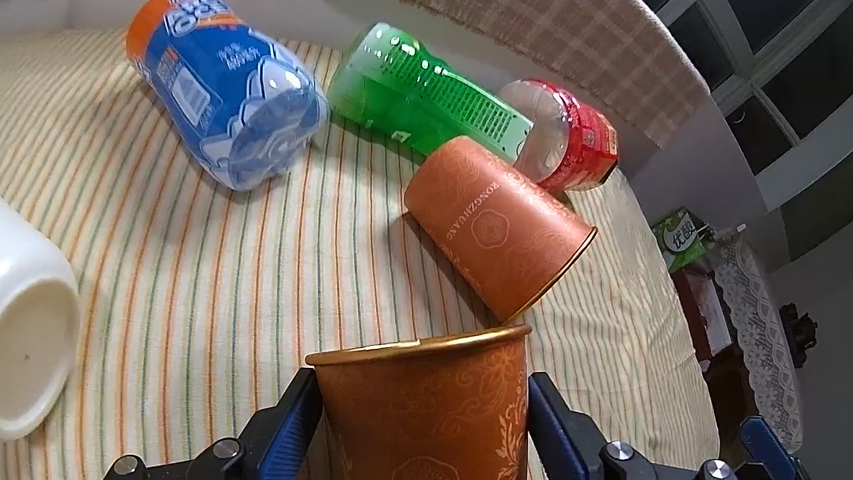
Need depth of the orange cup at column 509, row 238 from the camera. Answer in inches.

6.3 in

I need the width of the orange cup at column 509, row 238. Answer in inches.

2.2 in

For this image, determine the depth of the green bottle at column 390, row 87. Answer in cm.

18.2 cm

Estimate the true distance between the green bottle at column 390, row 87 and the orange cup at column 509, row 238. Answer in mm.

106 mm

